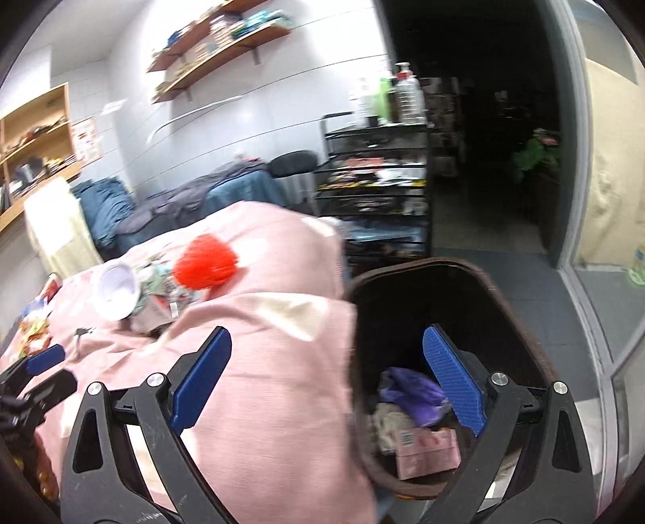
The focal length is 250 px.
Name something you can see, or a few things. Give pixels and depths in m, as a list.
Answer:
- bin (430, 316): 0.391 m

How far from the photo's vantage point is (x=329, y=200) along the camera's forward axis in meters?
0.74

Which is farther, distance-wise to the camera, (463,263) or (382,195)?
(382,195)

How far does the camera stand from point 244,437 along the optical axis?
129 millimetres

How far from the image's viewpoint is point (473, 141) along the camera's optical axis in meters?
2.57

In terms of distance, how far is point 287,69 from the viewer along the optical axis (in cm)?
105.8

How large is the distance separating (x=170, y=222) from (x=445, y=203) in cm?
217.2

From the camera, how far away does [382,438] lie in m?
0.37

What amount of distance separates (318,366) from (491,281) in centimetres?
25.0

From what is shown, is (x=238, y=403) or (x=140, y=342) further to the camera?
(x=140, y=342)

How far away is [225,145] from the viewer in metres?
1.53

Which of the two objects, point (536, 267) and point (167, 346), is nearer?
point (167, 346)

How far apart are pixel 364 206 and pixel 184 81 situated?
164.2 centimetres

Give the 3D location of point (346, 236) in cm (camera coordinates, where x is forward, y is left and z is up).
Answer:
(79.9, -6.2, 9.2)

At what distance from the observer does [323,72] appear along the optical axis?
39.75 inches

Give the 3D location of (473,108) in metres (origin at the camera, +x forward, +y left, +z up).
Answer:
(2.304, -1.872, 2.002)

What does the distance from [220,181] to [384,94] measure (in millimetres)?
837

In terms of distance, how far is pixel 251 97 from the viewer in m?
1.24
